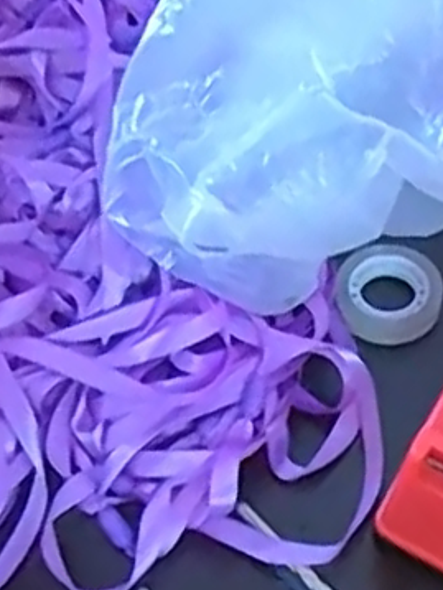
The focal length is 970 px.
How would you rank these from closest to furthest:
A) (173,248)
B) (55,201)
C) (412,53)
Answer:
(412,53), (173,248), (55,201)

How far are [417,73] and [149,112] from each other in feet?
0.354

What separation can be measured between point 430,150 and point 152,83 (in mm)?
115

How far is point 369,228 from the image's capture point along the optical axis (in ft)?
1.199

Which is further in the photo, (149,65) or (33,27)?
(33,27)

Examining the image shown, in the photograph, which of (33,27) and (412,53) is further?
(33,27)

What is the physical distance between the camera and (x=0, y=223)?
0.426 metres

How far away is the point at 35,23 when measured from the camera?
0.439m

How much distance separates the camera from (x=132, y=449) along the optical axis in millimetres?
372

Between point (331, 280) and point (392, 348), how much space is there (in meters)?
0.040

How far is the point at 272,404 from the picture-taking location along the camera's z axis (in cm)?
39.1

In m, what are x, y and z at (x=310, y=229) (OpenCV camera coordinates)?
(0.032, -0.024, 0.350)

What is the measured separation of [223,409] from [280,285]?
2.34 inches

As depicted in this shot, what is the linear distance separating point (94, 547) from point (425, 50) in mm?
220

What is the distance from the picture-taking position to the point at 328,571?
35.5cm

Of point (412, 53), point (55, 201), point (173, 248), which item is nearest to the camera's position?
point (412, 53)

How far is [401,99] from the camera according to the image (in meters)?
0.337

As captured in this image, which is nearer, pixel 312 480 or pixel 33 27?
pixel 312 480

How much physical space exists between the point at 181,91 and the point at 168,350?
99mm

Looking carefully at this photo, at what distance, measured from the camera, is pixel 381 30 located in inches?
12.95

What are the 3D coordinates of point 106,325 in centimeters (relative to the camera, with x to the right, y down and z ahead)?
(-4.7, 1.3, 40.0)

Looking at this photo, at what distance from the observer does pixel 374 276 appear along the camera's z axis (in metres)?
0.437

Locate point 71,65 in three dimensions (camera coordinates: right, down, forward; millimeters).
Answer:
(-64, -99, 432)
